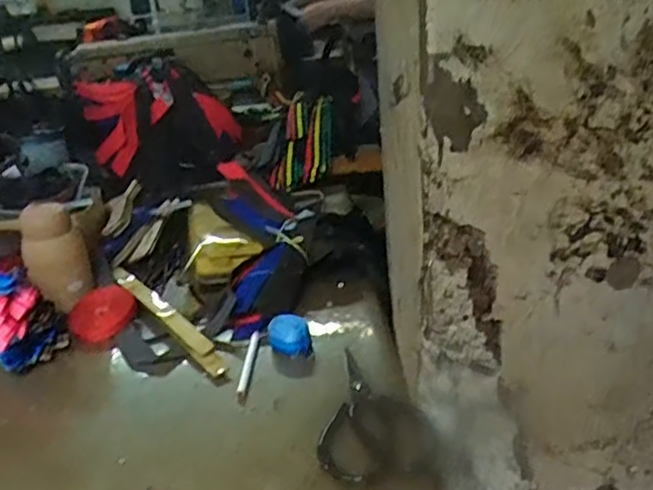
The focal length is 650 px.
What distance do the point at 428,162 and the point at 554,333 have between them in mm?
157

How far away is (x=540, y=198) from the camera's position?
0.417 meters

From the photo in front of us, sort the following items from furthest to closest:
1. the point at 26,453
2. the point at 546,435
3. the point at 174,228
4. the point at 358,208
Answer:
the point at 358,208 → the point at 174,228 → the point at 26,453 → the point at 546,435

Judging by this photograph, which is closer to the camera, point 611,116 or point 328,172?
point 611,116

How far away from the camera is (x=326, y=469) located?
1.779ft

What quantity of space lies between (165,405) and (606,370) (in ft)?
1.345

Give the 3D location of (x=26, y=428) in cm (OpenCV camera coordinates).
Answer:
(-29.5, 18.0, 63.9)

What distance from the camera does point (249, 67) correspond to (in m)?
1.460

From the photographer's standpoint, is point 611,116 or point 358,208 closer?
point 611,116

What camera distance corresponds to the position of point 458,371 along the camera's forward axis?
51.0 cm

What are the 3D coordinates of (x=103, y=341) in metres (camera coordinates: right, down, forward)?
(-0.264, 0.115, 0.771)

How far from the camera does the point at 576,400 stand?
0.477 metres

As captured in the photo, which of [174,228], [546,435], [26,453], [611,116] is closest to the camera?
[611,116]

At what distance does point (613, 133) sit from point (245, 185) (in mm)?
663

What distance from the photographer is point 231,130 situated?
4.212 ft

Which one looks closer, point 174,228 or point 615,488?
point 615,488

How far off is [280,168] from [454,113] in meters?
0.835

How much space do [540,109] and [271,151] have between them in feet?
2.912

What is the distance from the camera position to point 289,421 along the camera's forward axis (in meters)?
0.611

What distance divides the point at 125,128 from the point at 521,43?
91.6 cm

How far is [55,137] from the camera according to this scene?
42.38 inches

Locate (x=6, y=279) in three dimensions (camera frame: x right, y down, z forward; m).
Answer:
(-0.352, 0.038, 0.714)

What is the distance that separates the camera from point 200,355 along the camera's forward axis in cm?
71.6
